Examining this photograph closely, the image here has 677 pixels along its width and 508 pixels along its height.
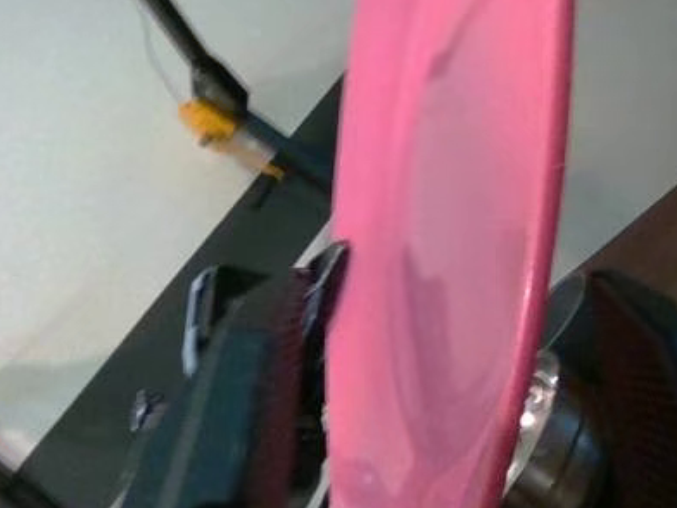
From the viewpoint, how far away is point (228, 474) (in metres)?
0.069

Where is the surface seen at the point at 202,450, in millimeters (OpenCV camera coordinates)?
(-13, 19, 72)

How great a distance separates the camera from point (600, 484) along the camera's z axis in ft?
1.431

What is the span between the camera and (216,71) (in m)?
1.266

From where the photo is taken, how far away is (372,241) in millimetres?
232

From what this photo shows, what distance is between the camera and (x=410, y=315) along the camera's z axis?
0.185 metres

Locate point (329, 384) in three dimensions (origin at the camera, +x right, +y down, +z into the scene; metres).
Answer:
(-0.003, 0.043, 0.240)

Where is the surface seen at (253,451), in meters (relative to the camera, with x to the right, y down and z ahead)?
(-0.009, 0.020, 0.073)

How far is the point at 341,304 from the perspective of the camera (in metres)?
0.248

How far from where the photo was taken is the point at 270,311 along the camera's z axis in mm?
92

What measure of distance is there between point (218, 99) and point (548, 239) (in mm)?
1266

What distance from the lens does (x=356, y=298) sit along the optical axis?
0.236 meters

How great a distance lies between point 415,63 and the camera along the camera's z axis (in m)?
0.205
